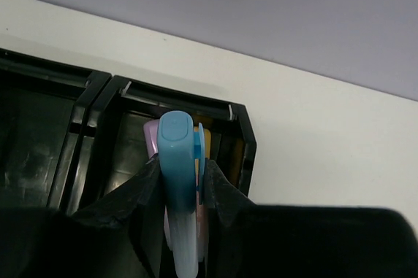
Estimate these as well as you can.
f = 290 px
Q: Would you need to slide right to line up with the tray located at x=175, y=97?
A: No
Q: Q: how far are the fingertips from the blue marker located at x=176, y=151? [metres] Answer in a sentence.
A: From the end effector fingertips to the blue marker located at x=176, y=151 it is 0.043 m.
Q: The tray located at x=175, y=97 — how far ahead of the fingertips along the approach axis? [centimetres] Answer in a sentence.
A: In the gripper's forward direction, the gap from the tips to the tray located at x=175, y=97 measures 9.7 cm.
